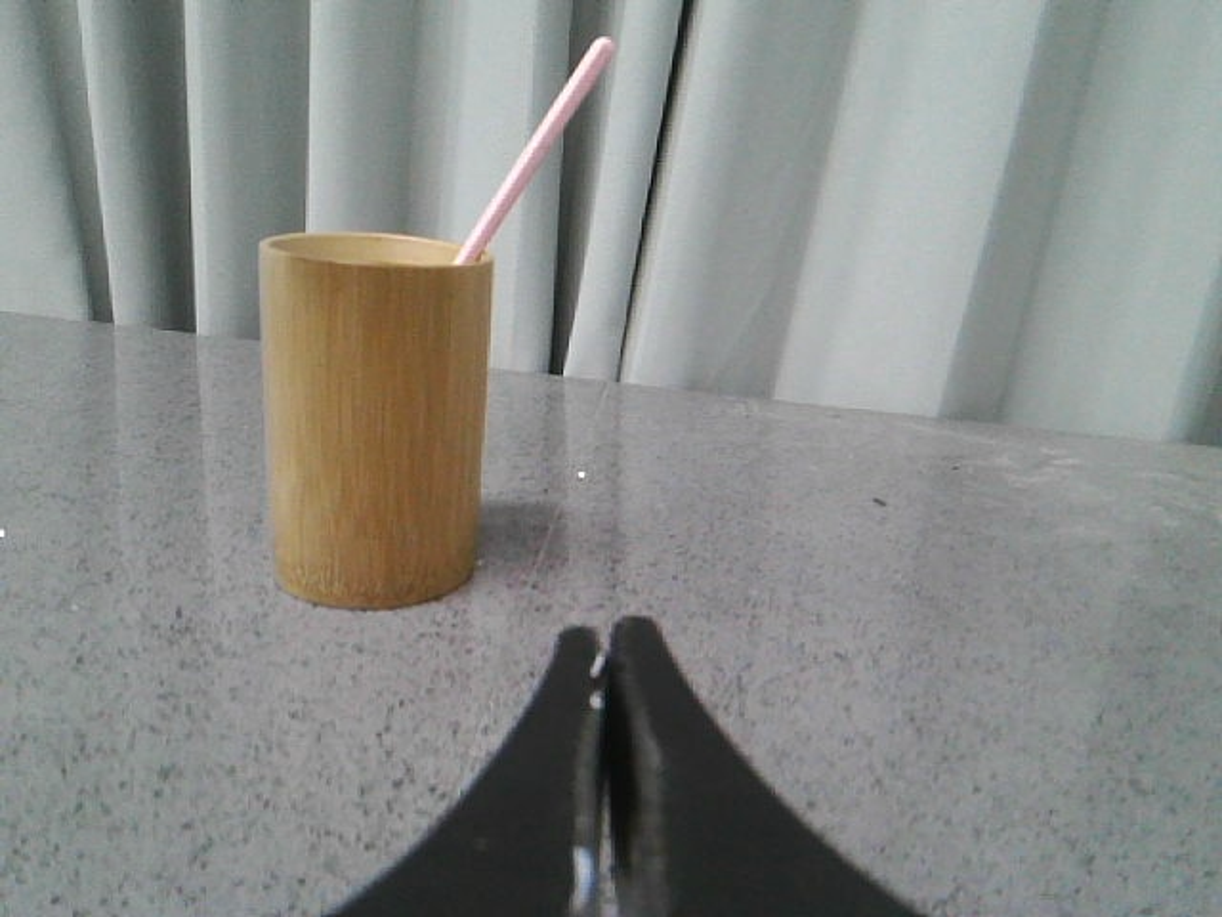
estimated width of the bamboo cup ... 0.078 m
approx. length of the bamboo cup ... 0.148 m
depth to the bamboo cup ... 0.313 m
